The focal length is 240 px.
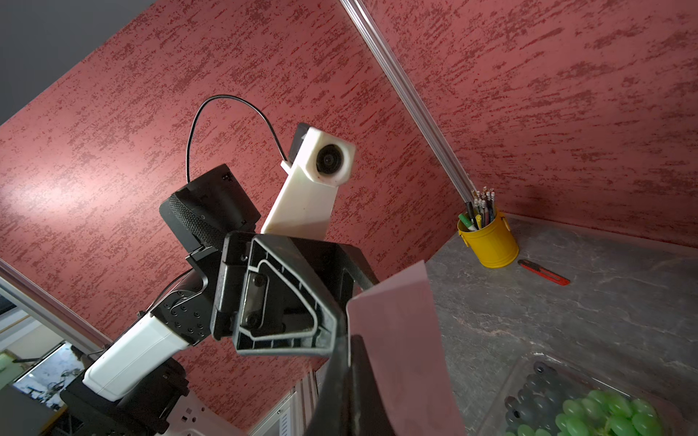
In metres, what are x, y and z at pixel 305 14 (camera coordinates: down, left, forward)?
(-0.481, 0.102, 0.636)

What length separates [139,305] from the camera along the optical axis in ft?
2.100

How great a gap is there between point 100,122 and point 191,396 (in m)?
0.594

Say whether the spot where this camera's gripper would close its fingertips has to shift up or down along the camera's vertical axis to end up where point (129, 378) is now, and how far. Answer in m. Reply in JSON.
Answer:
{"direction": "down", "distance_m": 0.131}

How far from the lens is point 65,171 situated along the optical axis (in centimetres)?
56.5

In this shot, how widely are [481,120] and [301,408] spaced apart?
33.16 inches

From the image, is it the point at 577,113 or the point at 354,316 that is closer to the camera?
the point at 354,316

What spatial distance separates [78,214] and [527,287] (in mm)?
1028

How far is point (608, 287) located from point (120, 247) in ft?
3.381

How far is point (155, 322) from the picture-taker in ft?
0.811

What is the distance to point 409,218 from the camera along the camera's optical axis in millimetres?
785

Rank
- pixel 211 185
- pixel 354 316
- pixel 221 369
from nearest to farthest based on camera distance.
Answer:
pixel 354 316, pixel 211 185, pixel 221 369

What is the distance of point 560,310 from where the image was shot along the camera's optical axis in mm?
442

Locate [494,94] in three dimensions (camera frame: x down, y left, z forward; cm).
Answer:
(-22.6, -30.6, 49.9)

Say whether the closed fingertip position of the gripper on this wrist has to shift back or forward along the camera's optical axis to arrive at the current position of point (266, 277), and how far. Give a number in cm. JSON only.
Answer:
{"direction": "forward", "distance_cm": 5.1}

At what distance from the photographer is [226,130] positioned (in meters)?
0.629

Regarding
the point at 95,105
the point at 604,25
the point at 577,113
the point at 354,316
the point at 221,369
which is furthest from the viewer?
the point at 221,369

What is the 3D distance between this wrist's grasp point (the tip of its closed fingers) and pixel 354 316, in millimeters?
13

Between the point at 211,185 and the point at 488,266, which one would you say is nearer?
the point at 211,185

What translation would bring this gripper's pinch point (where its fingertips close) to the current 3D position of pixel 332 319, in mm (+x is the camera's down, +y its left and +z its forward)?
(-8, 6, 10)

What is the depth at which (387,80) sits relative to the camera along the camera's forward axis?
2.318ft

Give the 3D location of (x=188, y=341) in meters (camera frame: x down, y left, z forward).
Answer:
(0.122, 0.159, 0.250)

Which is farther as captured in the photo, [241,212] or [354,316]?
[241,212]

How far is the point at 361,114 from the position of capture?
0.703 meters

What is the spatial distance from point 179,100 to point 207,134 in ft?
0.302

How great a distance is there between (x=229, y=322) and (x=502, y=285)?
589mm

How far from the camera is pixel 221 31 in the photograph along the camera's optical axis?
0.597m
